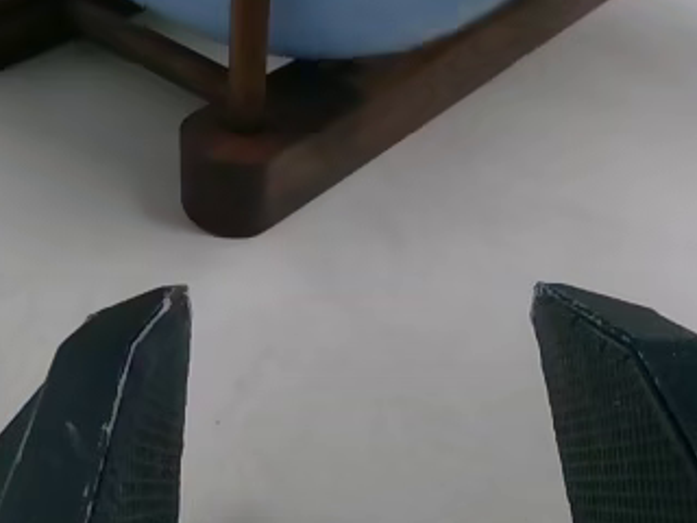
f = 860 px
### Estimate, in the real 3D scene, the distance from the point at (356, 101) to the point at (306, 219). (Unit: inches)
1.1 inches.

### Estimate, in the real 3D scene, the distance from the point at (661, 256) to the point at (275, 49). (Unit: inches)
3.6 inches.

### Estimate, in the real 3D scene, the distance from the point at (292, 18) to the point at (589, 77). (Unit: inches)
4.5 inches.

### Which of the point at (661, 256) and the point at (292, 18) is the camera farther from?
The point at (661, 256).

